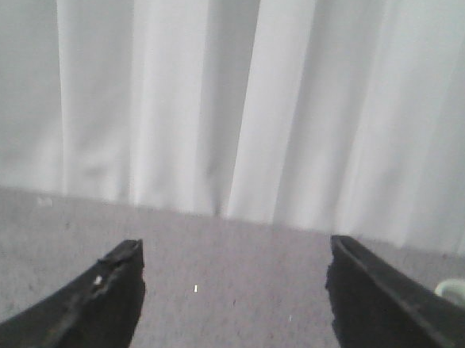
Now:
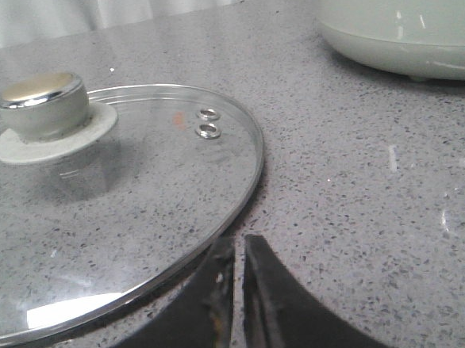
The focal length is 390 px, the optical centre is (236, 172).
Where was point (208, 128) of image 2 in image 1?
out of view
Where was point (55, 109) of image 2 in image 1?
out of view
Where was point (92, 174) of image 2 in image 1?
out of view
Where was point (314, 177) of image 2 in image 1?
out of view
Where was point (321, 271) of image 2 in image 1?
out of view
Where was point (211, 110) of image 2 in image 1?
out of view
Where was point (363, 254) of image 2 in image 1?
out of view
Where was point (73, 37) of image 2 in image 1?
[198, 219]
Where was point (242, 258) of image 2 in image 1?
on the gripper
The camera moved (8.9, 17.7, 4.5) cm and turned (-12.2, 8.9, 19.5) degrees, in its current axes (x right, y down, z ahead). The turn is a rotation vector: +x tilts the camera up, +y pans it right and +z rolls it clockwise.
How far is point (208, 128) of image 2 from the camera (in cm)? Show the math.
Same point in image 1: out of view, so can't triangulate
Estimated depth ~ 29.0 cm
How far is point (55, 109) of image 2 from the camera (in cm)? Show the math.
Same point in image 1: out of view, so can't triangulate
Estimated depth ~ 21.2 cm
